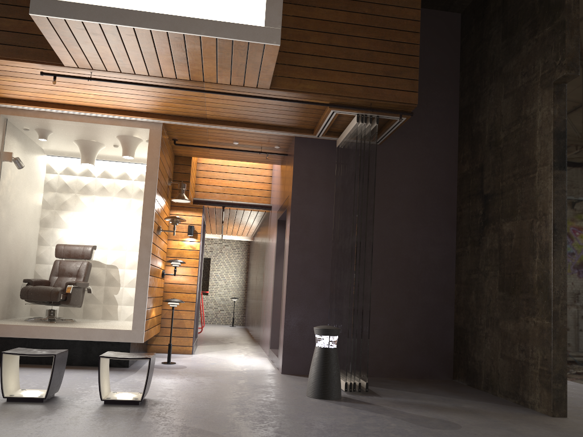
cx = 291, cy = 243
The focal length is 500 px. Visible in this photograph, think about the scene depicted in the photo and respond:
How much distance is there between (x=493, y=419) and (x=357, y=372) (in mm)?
1408

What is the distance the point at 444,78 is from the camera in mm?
6994

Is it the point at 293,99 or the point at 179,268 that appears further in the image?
the point at 179,268

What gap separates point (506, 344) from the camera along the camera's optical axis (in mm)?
5436

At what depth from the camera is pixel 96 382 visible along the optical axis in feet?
16.6

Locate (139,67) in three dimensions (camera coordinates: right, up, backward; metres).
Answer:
(-1.45, 1.69, -4.83)

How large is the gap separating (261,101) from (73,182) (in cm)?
371

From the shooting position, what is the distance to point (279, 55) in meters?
5.21

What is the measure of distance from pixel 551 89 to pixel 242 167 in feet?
18.7

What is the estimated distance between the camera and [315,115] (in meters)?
5.82

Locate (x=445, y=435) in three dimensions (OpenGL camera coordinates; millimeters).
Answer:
(1148, -1432, -3760)

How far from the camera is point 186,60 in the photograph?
463 cm

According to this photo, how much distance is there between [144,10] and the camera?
5.85 m

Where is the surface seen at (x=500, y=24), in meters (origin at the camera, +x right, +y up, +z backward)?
(2.50, 2.62, -6.04)

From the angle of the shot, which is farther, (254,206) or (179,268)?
(254,206)

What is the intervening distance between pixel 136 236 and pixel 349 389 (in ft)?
13.7

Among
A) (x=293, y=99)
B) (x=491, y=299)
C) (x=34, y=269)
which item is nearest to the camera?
(x=293, y=99)

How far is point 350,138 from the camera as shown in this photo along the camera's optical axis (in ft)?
18.9

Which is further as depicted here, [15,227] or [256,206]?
[256,206]

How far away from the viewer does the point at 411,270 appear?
666 centimetres

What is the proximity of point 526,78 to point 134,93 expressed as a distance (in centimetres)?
423

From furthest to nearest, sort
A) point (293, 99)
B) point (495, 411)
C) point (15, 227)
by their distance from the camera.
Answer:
point (15, 227), point (293, 99), point (495, 411)

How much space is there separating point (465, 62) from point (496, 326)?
11.9 feet
